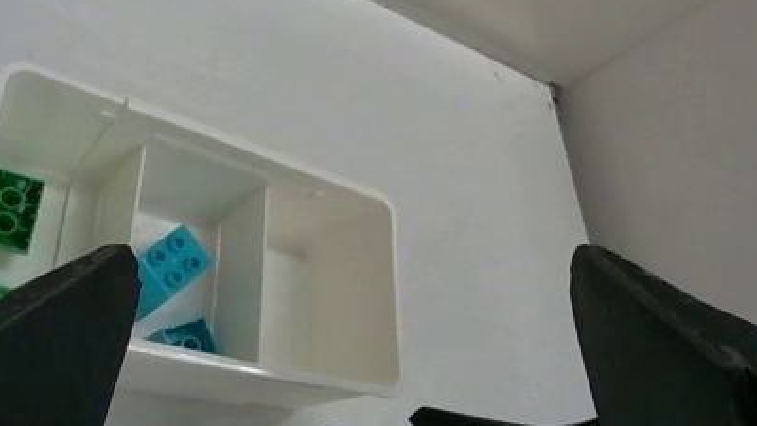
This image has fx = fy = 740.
**The green brick at [6, 203] is the target. Which way does the white three-compartment plastic tray at [298, 292] have to move in the image to reach it, right or left?
(A) left
(B) right**
(A)

**For the green brick at [6, 203] to reach the white three-compartment plastic tray at [298, 292], which vertical direction in the image does it need to move?
(A) up
(B) down**
(B)

